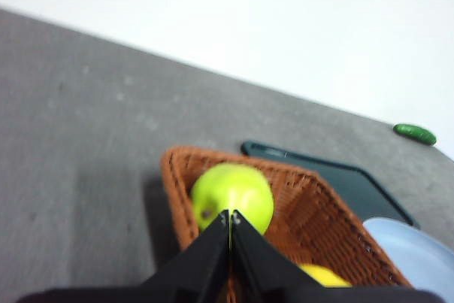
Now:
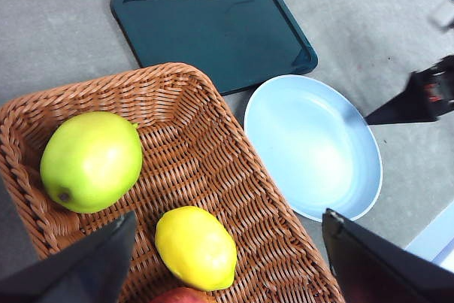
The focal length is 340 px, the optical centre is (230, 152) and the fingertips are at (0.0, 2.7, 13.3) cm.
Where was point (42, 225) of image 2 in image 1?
[190, 218]
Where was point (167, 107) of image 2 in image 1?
[285, 207]
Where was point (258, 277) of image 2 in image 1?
out of view
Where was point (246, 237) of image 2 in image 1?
out of view
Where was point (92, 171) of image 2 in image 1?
[236, 197]
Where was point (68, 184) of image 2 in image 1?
[216, 197]
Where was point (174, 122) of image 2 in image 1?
[288, 222]
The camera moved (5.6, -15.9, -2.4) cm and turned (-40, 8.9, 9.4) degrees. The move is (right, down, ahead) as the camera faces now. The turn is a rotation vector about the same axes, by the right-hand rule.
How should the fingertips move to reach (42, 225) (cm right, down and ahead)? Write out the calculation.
Same point in image 1: (190, 218)
Lens distortion: small
Corrected for the turn = (190, 218) rotated by (40, -8.9, -9.4) degrees = (116, -25)
Disparity in y = -25 - 225 = -250 px
Pixels from centre = -25 - 152 = -177 px
Depth = (focal length × move down - pixels from centre × move ahead) / disparity = (340 × (-15.9) - (-177) × (-2.4)) / (-250) = (-5406 - 424.8) / (-250) = -5830.8 / (-250) = 23.3 cm
Right of the camera = (x - centre x) × depth / focal length = (42 - 230) × 23.3 / 340 = -12.9 cm
Down from the camera = (y - centre y) × depth / focal length = (225 - 152) × 23.3 / 340 = 5.0 cm
Offset = (right, down, depth) - fingertips = (-12.9, 5.0, 23.3) - (0.0, 2.7, 13.3) = (-12.9, 2.3, 10.0) cm
Is that point where the fingertips would close? no
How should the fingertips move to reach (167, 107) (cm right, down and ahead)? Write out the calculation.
Same point in image 1: (285, 207)
Lens distortion: small
Corrected for the turn = (285, 207) rotated by (40, -8.9, -9.4) degrees = (221, -56)
Disparity in y = -56 - 107 = -163 px
Pixels from centre = -56 - 152 = -208 px
Depth = (focal length × move down - pixels from centre × move ahead) / disparity = (340 × (-15.9) - (-208) × (-2.4)) / (-163) = (-5406 - 499.2) / (-163) = -5905.2 / (-163) = 36.2 cm
Right of the camera = (x - centre x) × depth / focal length = (167 - 230) × 36.2 / 340 = -6.7 cm
Down from the camera = (y - centre y) × depth / focal length = (107 - 152) × 36.2 / 340 = -4.8 cm
Offset = (right, down, depth) - fingertips = (-6.7, -4.8, 36.2) - (0.0, 2.7, 13.3) = (-6.7, -7.5, 22.9) cm
Is that point where the fingertips would close? no
